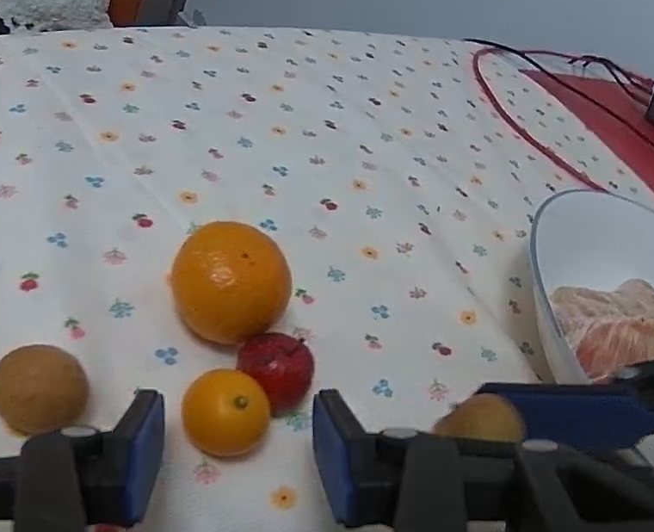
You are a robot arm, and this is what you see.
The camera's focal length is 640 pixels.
**Question:** Which is nearer to us in this shot, point 219,333 or point 50,168? Use a full sentence.
**Answer:** Between point 219,333 and point 50,168, the one that comes first in depth is point 219,333.

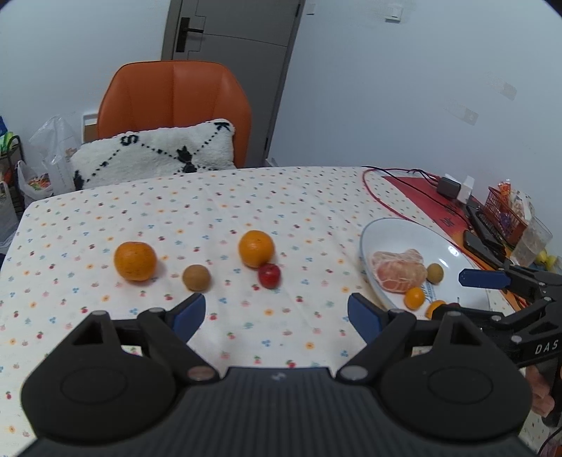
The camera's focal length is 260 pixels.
**Question:** Which is nearer to us in this shot, point 225,316 or point 429,243? Use a full sentence.
**Answer:** Between point 225,316 and point 429,243, the one that comes first in depth is point 225,316.

